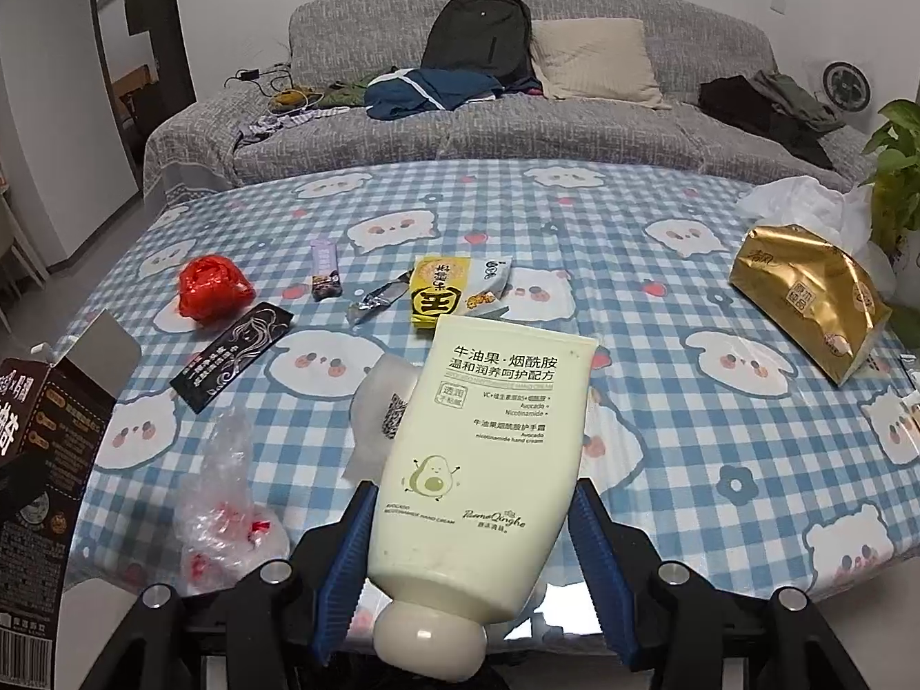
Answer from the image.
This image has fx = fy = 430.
Is the pale hand cream tube broader than 90 mm? (Y/N)
=> N.
For horizontal centring in the photo, must the red bag at (213, 286) travel left or right?
=> right
Picture-wise, does getting the pale hand cream tube to the red bag at (213, 286) require moving it down or up?
=> up
Please state how far the gold tissue pack at (818, 296) has to travel left/right, up/down and forward/back, in directions relative to the camera, to get to the pale hand cream tube at (481, 470). I need it in millimeters.
=> 300 to the left / 103 down / 166 back
To get the pale hand cream tube over to the red bag at (213, 286), would it have to move closer to the camera or farther from the camera?
=> farther
